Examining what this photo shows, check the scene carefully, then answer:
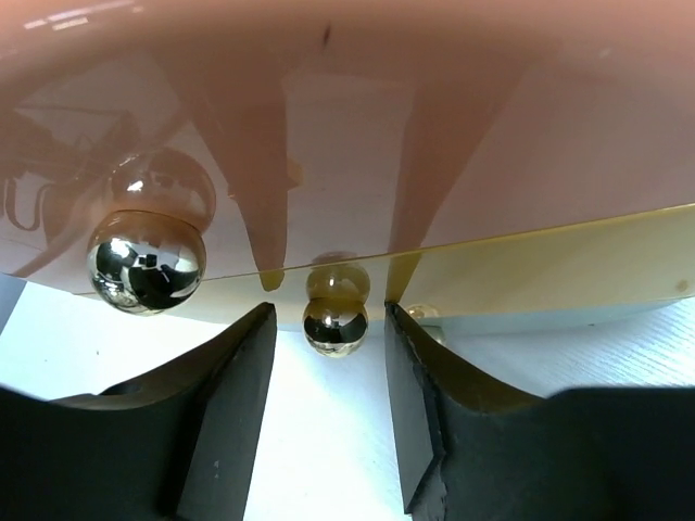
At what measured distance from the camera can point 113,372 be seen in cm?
44.8

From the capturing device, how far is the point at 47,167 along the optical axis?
75 millimetres

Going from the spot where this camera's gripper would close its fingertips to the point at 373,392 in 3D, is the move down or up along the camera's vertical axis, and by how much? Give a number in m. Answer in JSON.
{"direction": "down", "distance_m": 0.066}

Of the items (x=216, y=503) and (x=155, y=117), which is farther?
(x=216, y=503)

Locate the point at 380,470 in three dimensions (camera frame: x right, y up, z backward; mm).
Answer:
(20, -128, -265)

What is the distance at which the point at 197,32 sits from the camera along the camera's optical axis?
0.048 m

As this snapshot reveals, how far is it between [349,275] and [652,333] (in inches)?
6.88

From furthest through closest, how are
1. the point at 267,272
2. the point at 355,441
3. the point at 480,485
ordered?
1. the point at 355,441
2. the point at 267,272
3. the point at 480,485

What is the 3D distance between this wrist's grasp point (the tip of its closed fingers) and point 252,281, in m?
0.031

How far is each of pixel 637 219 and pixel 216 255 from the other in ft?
0.321

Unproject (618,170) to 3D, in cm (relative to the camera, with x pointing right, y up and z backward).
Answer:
(4.6, 1.6, -7.1)

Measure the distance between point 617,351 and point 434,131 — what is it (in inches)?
8.07

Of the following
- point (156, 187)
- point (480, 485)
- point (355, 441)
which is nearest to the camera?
point (480, 485)

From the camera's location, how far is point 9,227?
10.2 centimetres

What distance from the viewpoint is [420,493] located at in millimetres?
83

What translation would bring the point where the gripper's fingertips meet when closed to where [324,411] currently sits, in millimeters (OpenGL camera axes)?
(-10, -85, -148)

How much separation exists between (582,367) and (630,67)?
0.674 ft

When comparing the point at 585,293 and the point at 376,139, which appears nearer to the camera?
the point at 376,139

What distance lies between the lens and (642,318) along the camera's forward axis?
0.211 m

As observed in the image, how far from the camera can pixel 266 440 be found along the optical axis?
1.046 ft

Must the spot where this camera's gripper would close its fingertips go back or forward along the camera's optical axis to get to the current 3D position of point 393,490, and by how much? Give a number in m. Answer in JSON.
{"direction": "forward", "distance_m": 0.109}

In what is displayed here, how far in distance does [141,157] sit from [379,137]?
40 millimetres

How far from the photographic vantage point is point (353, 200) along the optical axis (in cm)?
8.3

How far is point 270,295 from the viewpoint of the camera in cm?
14.8

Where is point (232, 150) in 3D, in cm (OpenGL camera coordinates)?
(-1.9, 1.9, -6.9)

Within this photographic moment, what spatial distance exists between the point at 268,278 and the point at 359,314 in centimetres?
3.3

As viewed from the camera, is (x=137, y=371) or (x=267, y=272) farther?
(x=137, y=371)
